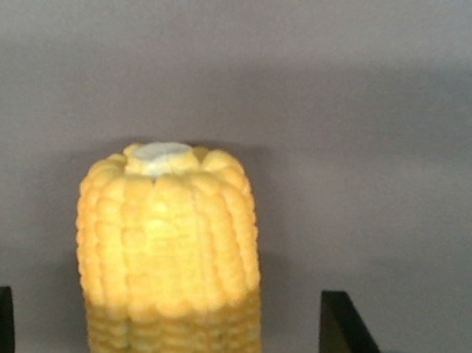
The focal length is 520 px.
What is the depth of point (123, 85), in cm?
16.6
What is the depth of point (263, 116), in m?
0.167
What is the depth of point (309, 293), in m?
0.177
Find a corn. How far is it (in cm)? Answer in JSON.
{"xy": [167, 258], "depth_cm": 13.0}
